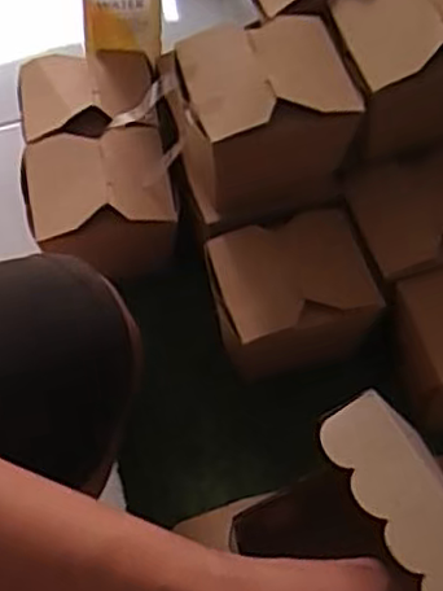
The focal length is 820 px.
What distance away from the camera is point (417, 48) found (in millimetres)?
513

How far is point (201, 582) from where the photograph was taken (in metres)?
0.336

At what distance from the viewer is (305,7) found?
54.4 cm

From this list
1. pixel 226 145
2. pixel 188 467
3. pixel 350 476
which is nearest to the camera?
pixel 350 476

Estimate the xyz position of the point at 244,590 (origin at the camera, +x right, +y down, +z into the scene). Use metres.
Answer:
(0.010, 0.126, 0.342)

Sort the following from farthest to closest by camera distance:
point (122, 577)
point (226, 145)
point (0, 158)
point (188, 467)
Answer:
point (0, 158)
point (188, 467)
point (226, 145)
point (122, 577)

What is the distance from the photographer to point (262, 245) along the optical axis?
1.805 ft

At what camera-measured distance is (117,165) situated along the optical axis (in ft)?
1.884

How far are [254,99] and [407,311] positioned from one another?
16.7 centimetres

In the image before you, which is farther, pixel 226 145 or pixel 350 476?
pixel 226 145

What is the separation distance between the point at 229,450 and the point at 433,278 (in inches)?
6.91

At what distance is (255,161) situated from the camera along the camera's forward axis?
1.699 feet

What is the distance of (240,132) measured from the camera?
1.606 ft

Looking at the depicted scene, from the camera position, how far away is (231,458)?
54.3 cm

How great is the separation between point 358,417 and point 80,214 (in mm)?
260

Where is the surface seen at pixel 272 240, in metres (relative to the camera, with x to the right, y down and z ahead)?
(0.034, -0.036, 0.554)

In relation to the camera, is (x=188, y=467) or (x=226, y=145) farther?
(x=188, y=467)

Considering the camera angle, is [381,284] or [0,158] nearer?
[381,284]

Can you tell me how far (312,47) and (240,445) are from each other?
25.8cm

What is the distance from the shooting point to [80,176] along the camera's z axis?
22.47 inches

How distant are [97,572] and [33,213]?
30.1cm

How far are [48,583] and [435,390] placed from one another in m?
0.281

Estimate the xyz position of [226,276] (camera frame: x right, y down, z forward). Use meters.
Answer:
(0.003, -0.012, 0.535)
